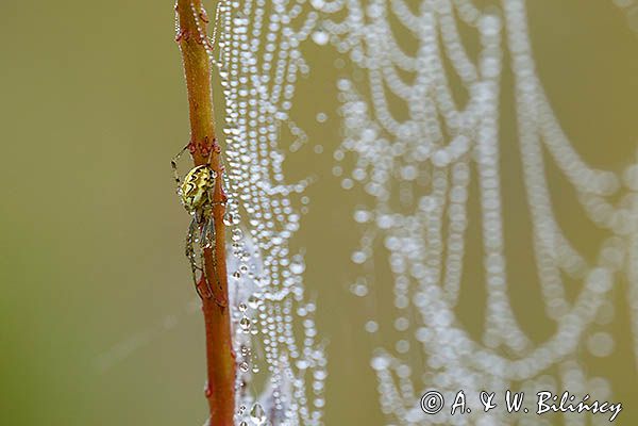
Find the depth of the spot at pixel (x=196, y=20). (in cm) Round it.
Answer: Roughly 15cm
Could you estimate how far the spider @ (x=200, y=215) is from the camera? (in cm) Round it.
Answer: Roughly 16cm
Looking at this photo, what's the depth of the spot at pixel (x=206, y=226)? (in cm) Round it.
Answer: Roughly 17cm
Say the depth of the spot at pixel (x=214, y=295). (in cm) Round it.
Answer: Roughly 15cm
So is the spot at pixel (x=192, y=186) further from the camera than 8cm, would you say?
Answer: Yes
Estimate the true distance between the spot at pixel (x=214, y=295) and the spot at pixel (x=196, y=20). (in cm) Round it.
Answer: Roughly 3cm
